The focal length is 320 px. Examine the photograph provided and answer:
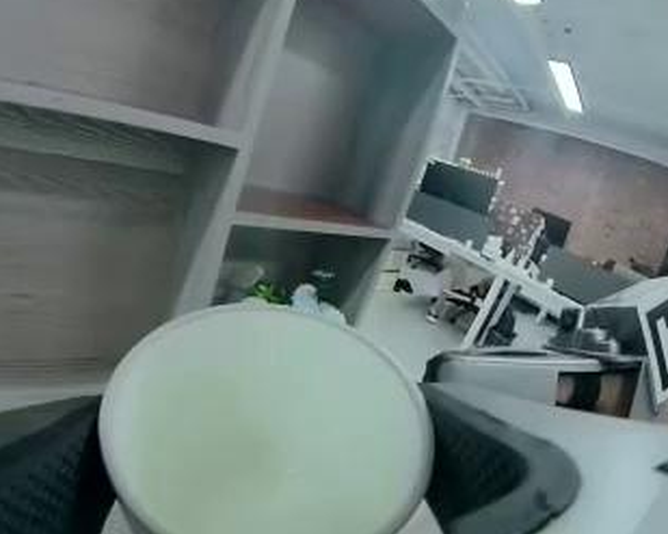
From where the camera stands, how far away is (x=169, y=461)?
0.264 ft

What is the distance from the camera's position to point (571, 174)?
13.234 feet

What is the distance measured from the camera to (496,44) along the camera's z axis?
303.9 centimetres

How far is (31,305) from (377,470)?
1.374ft

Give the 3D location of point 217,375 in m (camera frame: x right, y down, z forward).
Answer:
(-0.036, 0.035, 0.098)

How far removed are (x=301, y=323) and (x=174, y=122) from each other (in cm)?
18.3

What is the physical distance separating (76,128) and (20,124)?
2.20 inches

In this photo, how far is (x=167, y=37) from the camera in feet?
0.843

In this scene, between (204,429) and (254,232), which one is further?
(254,232)

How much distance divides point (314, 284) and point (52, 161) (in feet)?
1.264

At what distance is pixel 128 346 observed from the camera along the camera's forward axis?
0.401 metres

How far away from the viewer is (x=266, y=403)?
0.100m

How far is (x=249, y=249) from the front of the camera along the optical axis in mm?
472

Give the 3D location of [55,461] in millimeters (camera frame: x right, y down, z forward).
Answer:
(-69, 54, 60)

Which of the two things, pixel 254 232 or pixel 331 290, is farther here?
pixel 331 290

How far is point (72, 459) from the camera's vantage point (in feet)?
0.223

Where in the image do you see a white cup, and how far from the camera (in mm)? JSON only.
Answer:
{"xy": [266, 450], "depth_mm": 93}

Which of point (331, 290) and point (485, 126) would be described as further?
point (485, 126)
